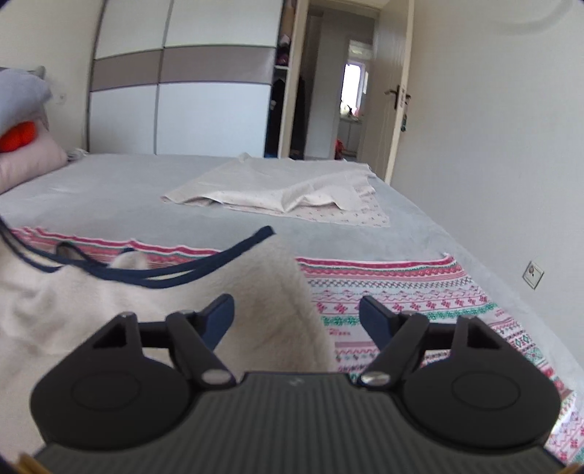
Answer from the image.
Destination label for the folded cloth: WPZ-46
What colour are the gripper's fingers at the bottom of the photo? The gripper's fingers are black.
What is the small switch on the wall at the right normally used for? A wall switch is normally used to turn something such as a light on or off.
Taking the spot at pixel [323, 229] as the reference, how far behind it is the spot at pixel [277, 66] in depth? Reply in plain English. That's about 1.10 metres.
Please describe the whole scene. A gripper is held over a bed with a pale, dark-edged cloth or blanket in front of it and patterned bedding beneath. Further back there is a plain grey surface with a white cloth lying on it. Behind that are pale walls, a tall piece of furniture with a light panel and a doorway with its door standing open.
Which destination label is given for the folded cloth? The destination label for the folded cloth is WPZ-46.
